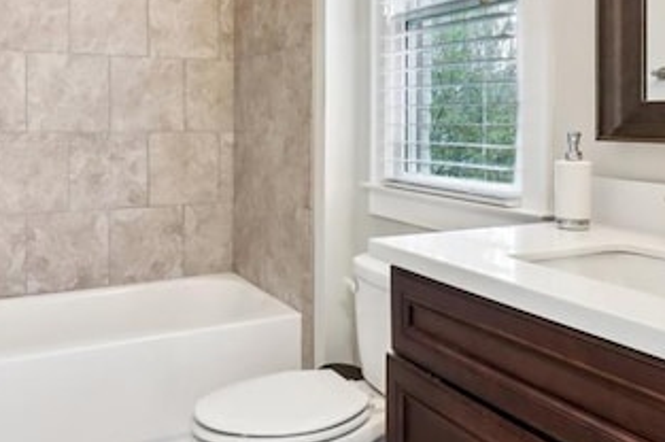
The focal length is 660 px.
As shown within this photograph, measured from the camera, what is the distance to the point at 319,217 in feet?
7.62

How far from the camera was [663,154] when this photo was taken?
1.34 meters

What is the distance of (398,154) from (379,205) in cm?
18

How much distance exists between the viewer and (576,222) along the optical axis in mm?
1386

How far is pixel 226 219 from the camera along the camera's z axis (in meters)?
3.06

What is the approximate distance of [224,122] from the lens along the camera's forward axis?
9.83ft

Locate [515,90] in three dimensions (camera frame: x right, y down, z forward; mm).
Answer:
(456, -334, 1659)

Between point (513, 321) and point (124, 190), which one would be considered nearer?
point (513, 321)

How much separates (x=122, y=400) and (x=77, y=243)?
82 cm

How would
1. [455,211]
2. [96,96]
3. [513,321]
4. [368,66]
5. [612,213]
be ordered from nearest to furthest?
[513,321]
[612,213]
[455,211]
[368,66]
[96,96]

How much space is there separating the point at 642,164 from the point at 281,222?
1.48 meters

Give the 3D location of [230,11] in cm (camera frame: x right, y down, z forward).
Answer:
(-47, -97, 293)

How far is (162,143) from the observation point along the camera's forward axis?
2.87 metres

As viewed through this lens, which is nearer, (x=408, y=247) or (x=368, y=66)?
(x=408, y=247)

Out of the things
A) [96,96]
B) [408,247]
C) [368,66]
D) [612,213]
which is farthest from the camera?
[96,96]

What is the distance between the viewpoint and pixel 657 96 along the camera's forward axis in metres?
1.34

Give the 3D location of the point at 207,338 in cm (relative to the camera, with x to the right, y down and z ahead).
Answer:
(-44, 40, 235)

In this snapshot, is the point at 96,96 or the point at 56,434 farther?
the point at 96,96

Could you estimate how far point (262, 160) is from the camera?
8.98 ft

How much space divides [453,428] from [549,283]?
30 cm

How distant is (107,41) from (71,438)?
1545 mm

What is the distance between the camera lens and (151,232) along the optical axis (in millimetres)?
2901

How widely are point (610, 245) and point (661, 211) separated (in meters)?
0.16
